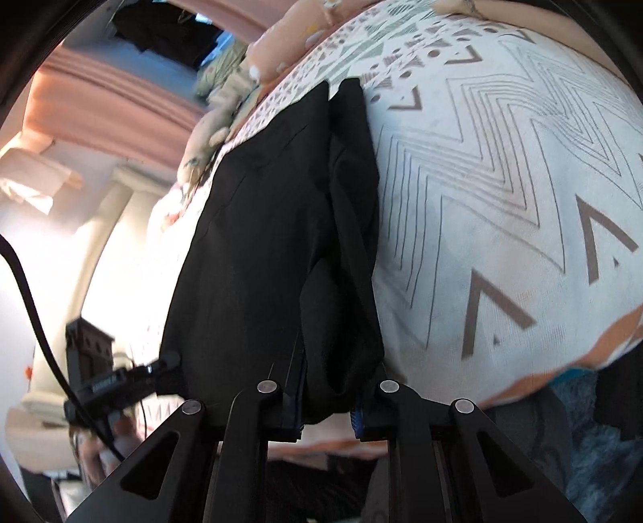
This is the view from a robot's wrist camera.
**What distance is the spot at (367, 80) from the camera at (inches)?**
10.2

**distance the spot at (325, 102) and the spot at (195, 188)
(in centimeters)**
114.7

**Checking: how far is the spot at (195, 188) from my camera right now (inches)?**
43.0

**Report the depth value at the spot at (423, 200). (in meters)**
0.146

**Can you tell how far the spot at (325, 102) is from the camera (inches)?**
8.0

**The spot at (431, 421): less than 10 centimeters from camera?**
Yes

